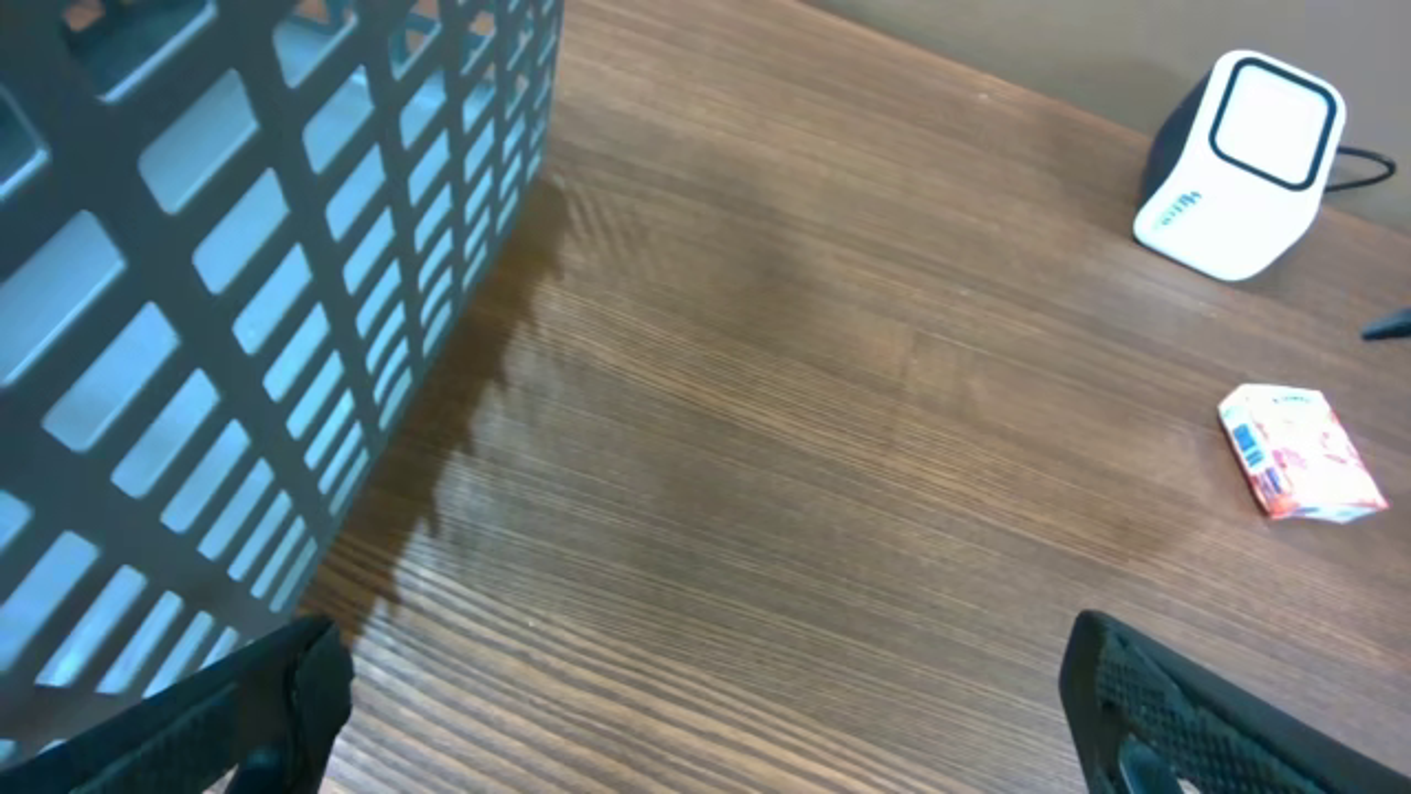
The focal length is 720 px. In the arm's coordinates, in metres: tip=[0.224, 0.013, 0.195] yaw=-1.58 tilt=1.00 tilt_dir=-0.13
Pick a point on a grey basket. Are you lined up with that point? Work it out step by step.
Grey basket: pixel (272, 155)
Where the gripper would land, going straight down: (599, 759)
Error right in the image ≈ -0.083 m
Error up in the image ≈ 0.091 m
Image right, in the arm's axes = (cos(yaw), sin(yaw)) = (cos(-1.58), sin(-1.58)) = (-0.009, -1.000)
Image up, in the arm's axes = (-sin(yaw), cos(yaw)) = (1.000, -0.009)
Move = error right × image right + error up × image up = -0.083 × (-0.009, -1.000) + 0.091 × (1.000, -0.009) = (0.092, 0.082) m
Goal = tip + move = (0.224, 0.013) + (0.092, 0.082) = (0.316, 0.095) m
Length of the move = √(0.092² + 0.082²) = 0.123 m
Lined up (within 0.02 m)? 0.123 ≥ 0.02, so no
